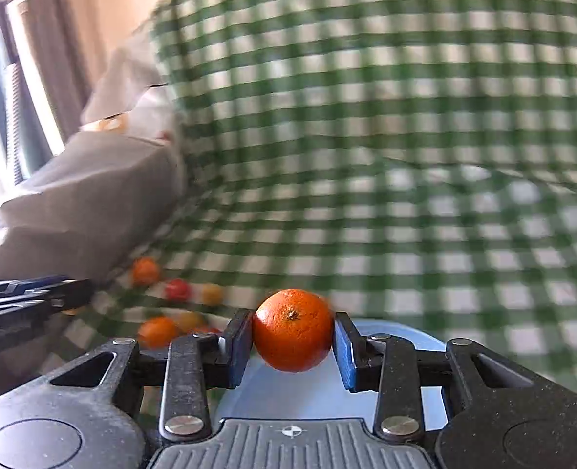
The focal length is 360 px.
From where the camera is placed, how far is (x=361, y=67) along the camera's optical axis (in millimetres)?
544

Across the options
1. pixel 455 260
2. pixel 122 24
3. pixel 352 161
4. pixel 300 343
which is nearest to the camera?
pixel 300 343

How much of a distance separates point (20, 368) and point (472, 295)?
48.6 cm

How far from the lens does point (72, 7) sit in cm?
78.9

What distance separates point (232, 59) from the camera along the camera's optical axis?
23.52 inches

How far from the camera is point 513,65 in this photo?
0.465 metres

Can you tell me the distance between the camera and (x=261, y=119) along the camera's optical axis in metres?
0.612

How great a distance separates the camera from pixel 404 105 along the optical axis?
54.2 centimetres

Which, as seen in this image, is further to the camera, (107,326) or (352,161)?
(352,161)

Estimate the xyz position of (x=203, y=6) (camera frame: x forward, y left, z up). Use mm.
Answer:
(587, 164, 435)

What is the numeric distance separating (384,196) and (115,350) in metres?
0.479

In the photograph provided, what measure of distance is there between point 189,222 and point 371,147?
0.314 meters

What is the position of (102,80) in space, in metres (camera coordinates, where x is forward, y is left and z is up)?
(0.674, 0.406, 0.334)

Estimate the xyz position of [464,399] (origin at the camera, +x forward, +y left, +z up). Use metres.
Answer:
(0.065, -0.037, -0.035)

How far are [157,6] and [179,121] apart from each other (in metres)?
0.281

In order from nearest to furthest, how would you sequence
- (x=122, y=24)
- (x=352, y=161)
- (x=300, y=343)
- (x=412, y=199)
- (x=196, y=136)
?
(x=300, y=343)
(x=412, y=199)
(x=352, y=161)
(x=196, y=136)
(x=122, y=24)

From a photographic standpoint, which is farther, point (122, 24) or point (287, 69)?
point (122, 24)

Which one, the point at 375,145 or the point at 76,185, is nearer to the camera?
the point at 76,185

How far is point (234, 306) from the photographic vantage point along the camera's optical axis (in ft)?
1.299

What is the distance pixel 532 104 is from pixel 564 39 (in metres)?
0.144

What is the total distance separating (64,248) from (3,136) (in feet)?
2.188

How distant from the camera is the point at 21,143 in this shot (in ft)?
2.352

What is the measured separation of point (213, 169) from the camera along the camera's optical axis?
2.140 feet
